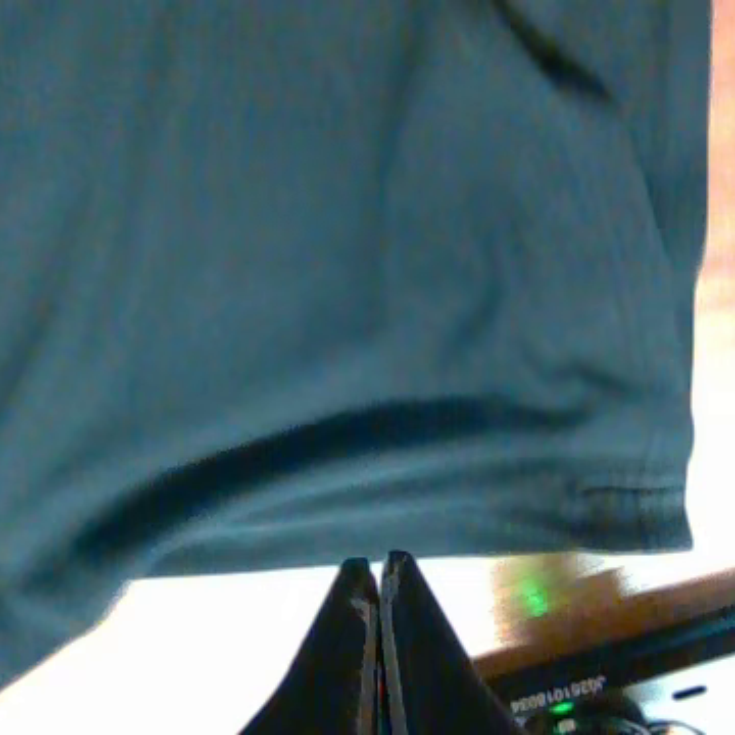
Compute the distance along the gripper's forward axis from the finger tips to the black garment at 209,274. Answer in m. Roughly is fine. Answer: 0.17 meters.
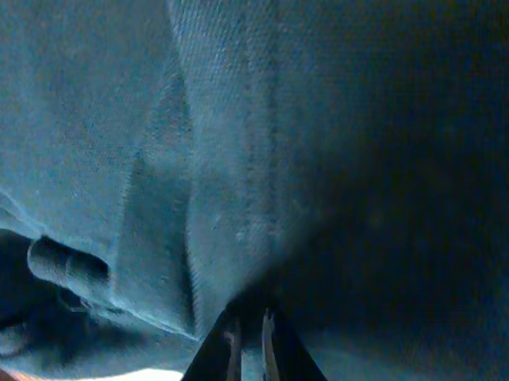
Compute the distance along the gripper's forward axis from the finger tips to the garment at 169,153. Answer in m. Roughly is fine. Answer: 0.02 meters.
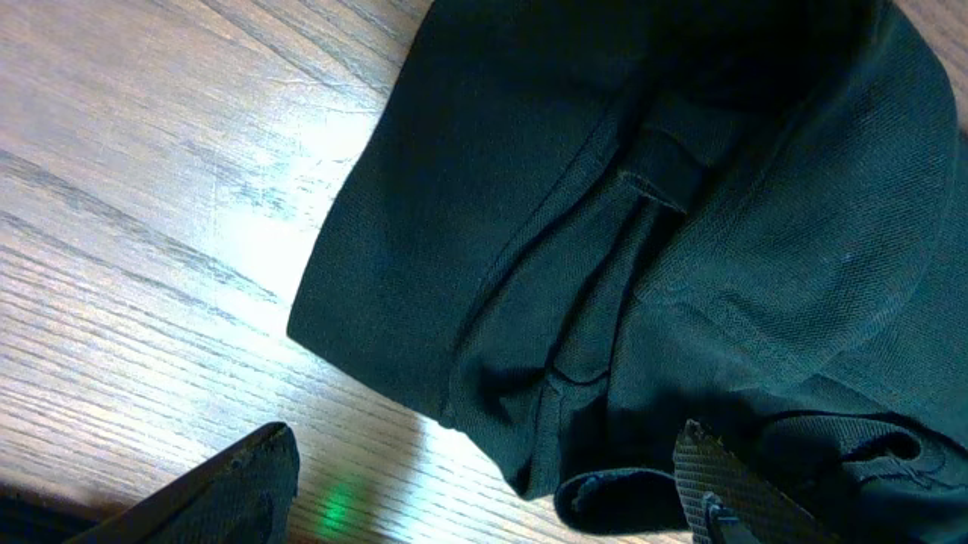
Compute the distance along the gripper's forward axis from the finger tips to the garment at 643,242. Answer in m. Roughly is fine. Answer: 0.07 meters.
